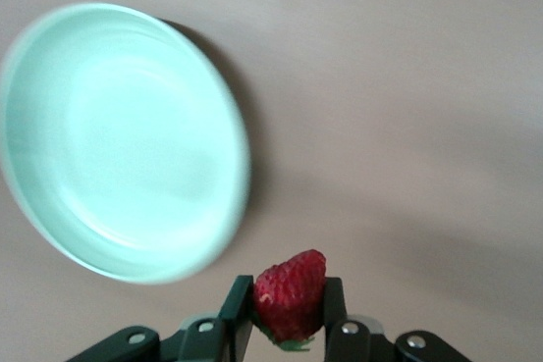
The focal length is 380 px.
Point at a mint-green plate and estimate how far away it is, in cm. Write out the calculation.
Pixel: (122, 139)
Edges: (122, 7), (122, 280)
Size in pixels = 280 - 7 = 273 px
Real size ≈ 19.7 cm
Depth = focal length × real size / size in pixels = 380 × 19.7 / 273 = 27.4 cm
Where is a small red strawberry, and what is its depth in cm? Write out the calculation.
Pixel: (290, 287)
Edges: (289, 260), (289, 348)
Size in pixels = 348 - 260 = 88 px
Real size ≈ 3.1 cm
Depth = focal length × real size / size in pixels = 380 × 3.1 / 88 = 13.4 cm
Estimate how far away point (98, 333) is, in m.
0.35
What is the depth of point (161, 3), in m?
0.26
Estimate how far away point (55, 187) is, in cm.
30.3
